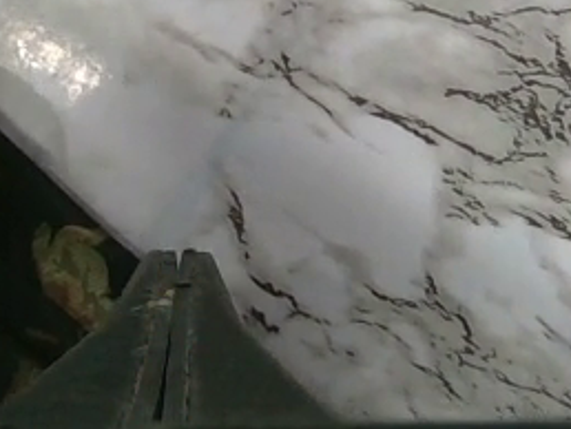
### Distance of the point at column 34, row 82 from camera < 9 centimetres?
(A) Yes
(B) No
(B)

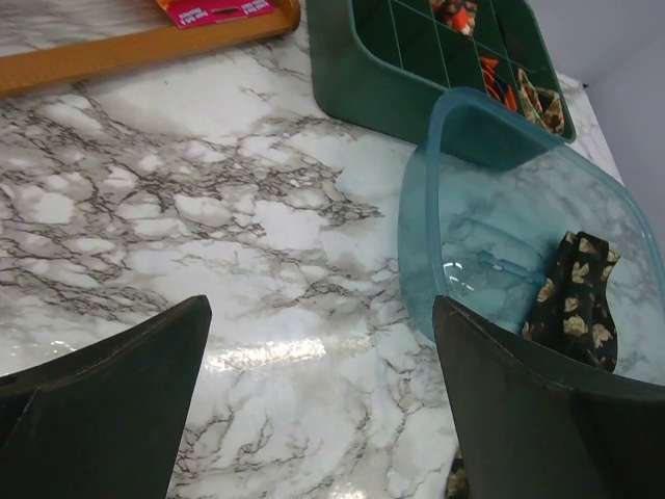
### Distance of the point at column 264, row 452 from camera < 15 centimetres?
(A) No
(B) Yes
(A)

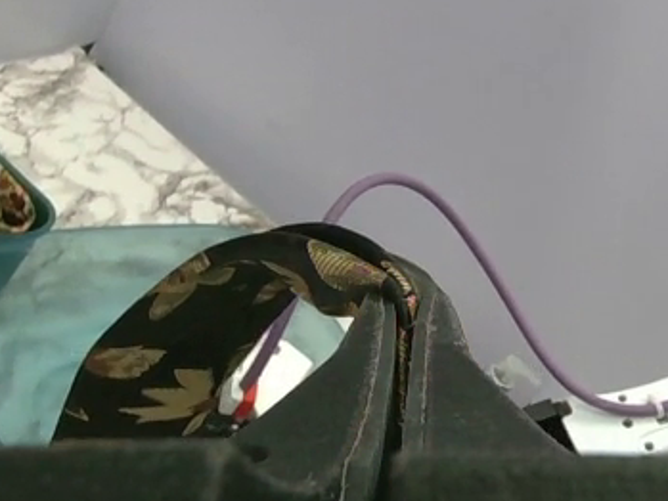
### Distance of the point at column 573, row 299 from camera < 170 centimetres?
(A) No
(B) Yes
(B)

